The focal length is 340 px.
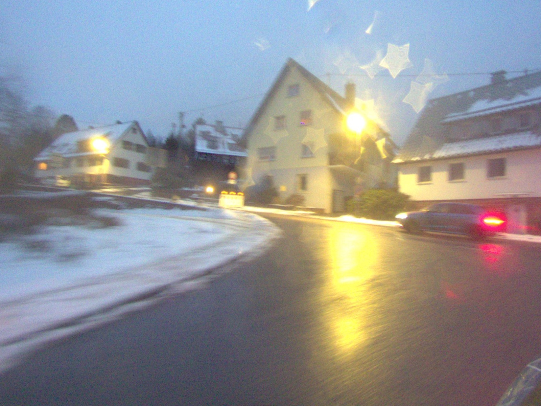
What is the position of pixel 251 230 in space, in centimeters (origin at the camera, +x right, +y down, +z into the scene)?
(-57, 82, 1035)

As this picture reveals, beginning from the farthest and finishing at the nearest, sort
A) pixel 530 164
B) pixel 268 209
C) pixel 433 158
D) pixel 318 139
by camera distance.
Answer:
1. pixel 318 139
2. pixel 268 209
3. pixel 433 158
4. pixel 530 164

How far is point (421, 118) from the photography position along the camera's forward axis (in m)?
24.8

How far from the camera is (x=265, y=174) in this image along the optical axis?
30240 mm

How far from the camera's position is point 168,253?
6.89 meters

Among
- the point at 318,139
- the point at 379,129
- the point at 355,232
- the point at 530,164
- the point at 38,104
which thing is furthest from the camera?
the point at 379,129

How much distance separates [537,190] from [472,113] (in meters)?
5.57

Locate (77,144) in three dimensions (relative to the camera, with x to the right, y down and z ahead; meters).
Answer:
(-30.73, -8.88, 53.26)

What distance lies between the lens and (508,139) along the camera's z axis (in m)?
18.0

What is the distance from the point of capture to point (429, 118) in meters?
24.3

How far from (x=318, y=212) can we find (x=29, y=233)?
2260 cm

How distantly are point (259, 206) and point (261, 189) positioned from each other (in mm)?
1555

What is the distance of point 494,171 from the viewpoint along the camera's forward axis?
18.9 metres

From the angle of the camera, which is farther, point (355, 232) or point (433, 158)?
point (433, 158)

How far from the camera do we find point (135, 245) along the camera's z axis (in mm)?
7446

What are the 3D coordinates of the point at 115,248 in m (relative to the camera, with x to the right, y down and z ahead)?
(-3.26, 0.92, 7.06)

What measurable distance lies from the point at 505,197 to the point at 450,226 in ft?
24.3

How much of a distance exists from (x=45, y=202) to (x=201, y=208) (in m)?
11.3

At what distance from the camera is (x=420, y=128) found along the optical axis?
24102 millimetres

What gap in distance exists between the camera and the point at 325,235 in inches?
448

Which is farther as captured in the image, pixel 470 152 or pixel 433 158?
pixel 433 158

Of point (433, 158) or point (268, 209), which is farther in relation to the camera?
point (268, 209)

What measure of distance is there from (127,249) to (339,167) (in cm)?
2347
